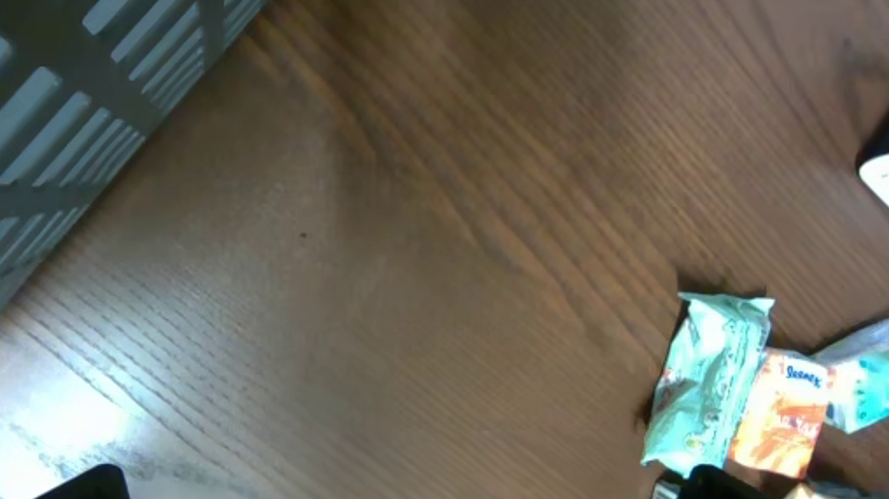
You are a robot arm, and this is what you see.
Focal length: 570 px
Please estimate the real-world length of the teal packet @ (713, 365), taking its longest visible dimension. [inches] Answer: I'd put the teal packet @ (713, 365) at 4 in.
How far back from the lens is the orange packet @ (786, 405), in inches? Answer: About 14 in.
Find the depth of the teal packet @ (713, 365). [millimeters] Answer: It's 331 mm away.
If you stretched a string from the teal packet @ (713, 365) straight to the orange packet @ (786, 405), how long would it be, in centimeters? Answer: roughly 6 cm
